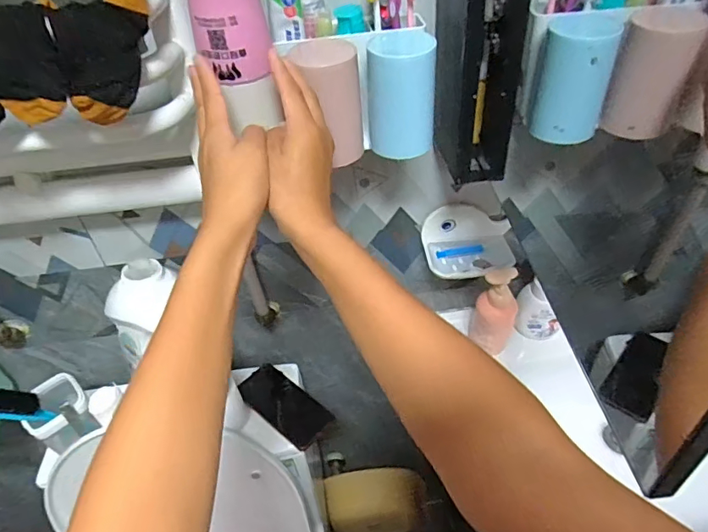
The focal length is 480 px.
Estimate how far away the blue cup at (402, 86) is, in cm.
50.5
